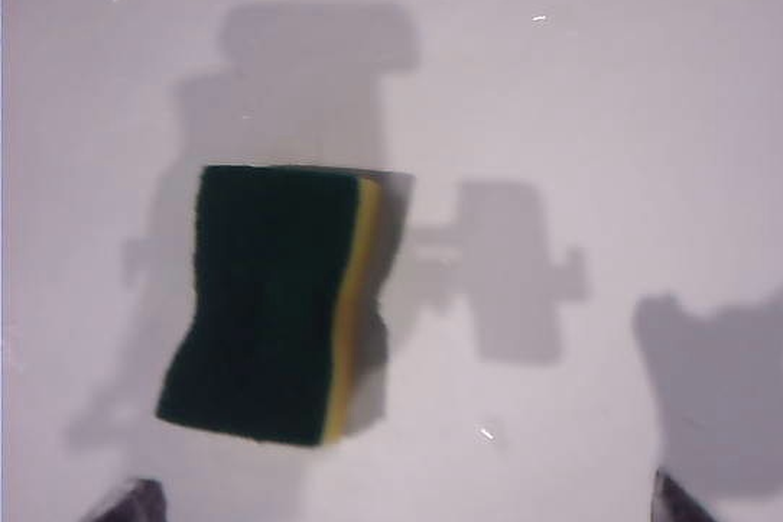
Operator: What does the sponge measure lengthwise?
Robot: The longest side of the sponge is approximately 10.4 cm.
Operator: Is the sponge more than 8.8 cm wide, edge to edge? Return a boolean.
Robot: False
Operator: What's the z-distance of the sponge from the camera?
Robot: From where the picture was taken, the sponge is about 25.2 cm away.
